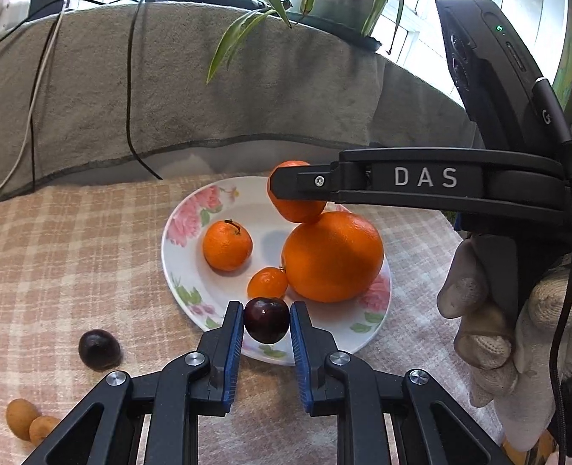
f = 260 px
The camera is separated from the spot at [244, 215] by 23.4 centimeters.
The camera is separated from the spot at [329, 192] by 12.2 centimeters.
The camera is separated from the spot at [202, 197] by 21.0 centimeters.
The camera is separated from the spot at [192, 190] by 26.3 centimeters.
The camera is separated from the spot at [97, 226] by 19.1 centimeters.
